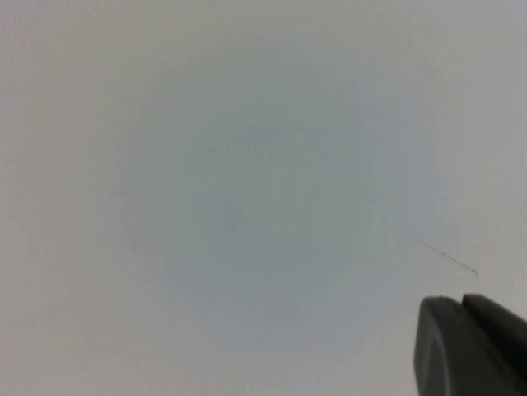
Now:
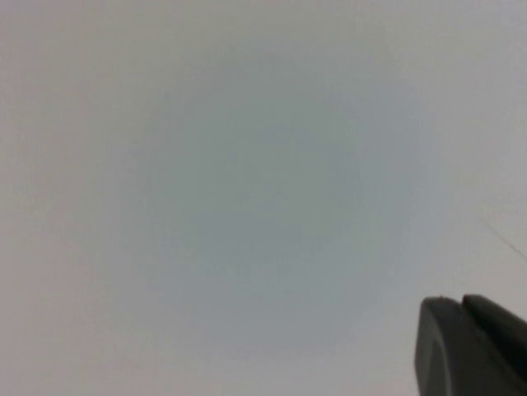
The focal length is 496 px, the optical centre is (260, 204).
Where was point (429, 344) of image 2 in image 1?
on the gripper
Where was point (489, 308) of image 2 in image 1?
on the gripper
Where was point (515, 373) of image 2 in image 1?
on the gripper
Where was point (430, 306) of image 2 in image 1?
on the gripper
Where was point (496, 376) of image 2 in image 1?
on the gripper
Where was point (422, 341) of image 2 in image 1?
on the gripper
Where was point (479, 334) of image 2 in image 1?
on the gripper
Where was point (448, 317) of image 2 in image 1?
on the gripper
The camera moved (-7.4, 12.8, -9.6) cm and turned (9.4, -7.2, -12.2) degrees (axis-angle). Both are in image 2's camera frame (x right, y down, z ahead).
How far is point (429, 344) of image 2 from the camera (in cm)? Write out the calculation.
In image 1: it moves with the camera, so can't triangulate
Depth by eye: about 10.2 cm
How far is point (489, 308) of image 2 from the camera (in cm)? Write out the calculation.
In image 1: it moves with the camera, so can't triangulate
Depth by eye: about 10.3 cm
